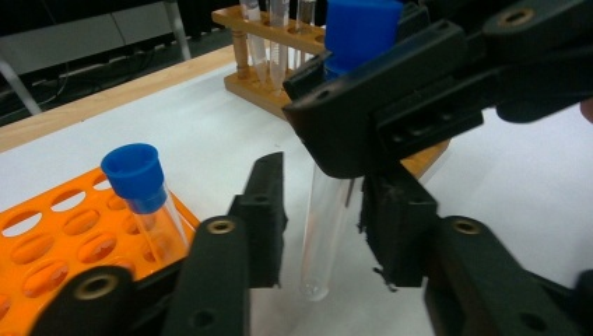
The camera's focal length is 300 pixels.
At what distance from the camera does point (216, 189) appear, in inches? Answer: 9.5
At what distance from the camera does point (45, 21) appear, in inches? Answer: 55.8
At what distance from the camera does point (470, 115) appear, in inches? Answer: 2.5
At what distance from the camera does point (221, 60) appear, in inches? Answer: 18.3
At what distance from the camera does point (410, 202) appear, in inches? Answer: 2.7
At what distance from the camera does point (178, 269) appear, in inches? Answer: 2.7
